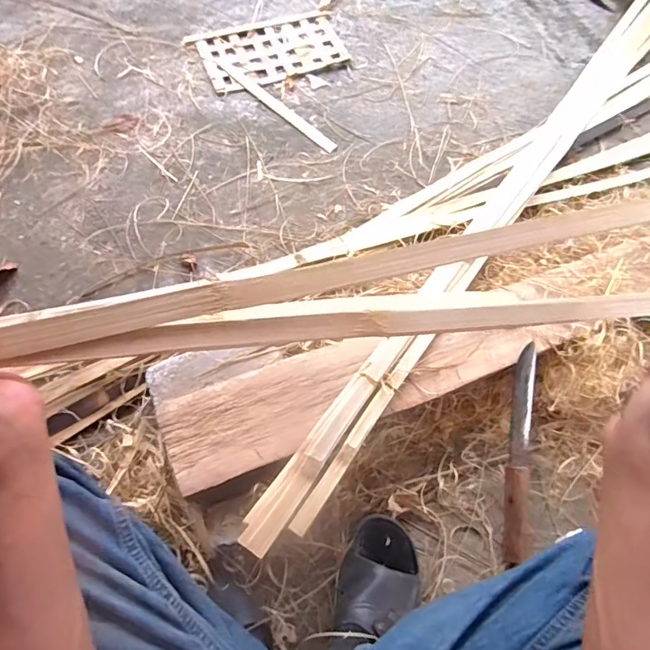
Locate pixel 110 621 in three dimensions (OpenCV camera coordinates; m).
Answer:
(-0.163, 0.226, 0.347)

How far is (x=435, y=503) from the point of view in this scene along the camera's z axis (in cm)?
68.9

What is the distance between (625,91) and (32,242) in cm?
134.5

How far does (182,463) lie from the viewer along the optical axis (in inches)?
22.09

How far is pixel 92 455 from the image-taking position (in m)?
0.672

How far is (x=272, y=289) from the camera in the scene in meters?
0.380

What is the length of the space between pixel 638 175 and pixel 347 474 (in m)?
0.890

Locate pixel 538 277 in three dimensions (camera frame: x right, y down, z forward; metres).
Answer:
(0.355, -0.079, 0.756)

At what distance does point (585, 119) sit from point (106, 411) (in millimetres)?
1145

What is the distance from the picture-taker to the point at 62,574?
1.016 feet

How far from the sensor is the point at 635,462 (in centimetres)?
35.5

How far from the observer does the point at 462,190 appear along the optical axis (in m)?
0.926

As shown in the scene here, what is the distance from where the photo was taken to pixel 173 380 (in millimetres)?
671

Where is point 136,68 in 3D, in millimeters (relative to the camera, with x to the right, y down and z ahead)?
(-456, -620, 1099)

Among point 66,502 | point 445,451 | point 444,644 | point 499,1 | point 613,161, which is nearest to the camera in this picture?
point 66,502

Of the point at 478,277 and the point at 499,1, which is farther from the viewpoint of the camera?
the point at 499,1

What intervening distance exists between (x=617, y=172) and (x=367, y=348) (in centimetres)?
75.2

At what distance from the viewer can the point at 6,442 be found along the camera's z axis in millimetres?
307

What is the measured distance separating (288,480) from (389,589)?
229mm

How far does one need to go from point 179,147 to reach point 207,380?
1.930 feet

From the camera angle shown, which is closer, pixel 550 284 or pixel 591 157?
pixel 550 284

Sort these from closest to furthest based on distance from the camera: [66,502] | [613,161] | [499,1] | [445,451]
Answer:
1. [66,502]
2. [445,451]
3. [613,161]
4. [499,1]

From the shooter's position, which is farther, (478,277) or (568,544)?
(478,277)
